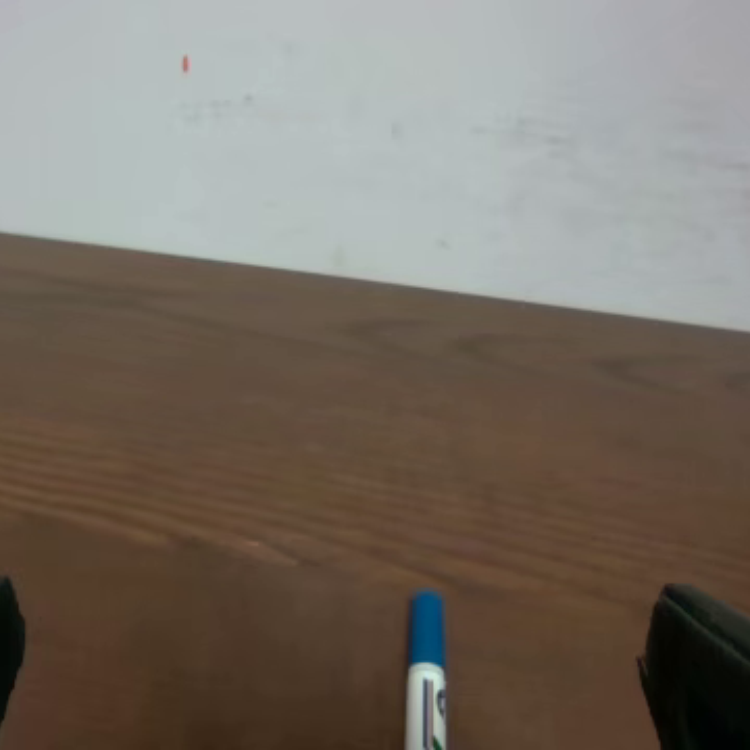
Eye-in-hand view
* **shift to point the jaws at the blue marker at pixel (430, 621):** right by 4.3 centimetres, down by 14.4 centimetres
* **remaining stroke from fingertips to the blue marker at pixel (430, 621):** 13.8 centimetres
